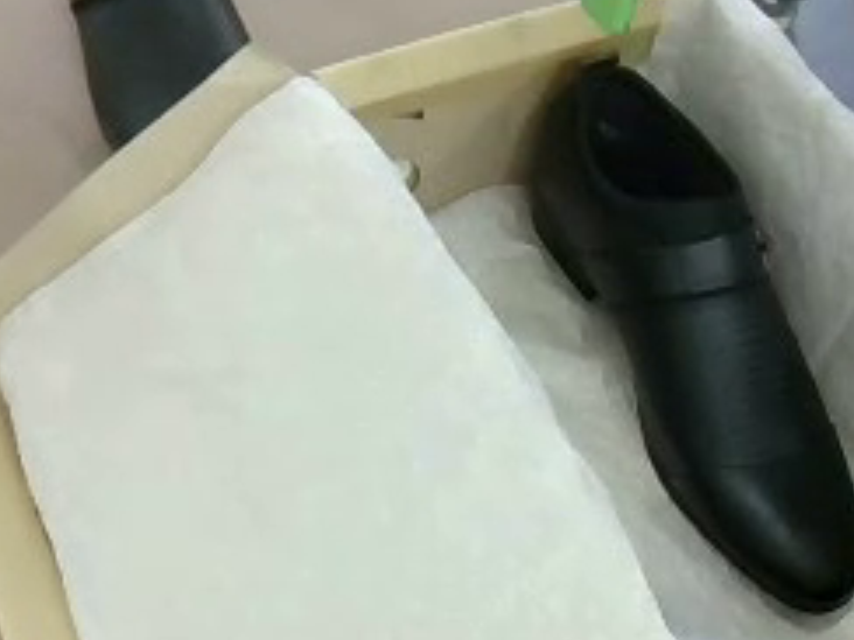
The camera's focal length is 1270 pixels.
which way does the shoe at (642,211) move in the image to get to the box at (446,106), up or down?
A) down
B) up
B

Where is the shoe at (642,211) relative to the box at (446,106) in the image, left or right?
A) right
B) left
A

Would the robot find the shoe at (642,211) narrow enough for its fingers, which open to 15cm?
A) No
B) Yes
B

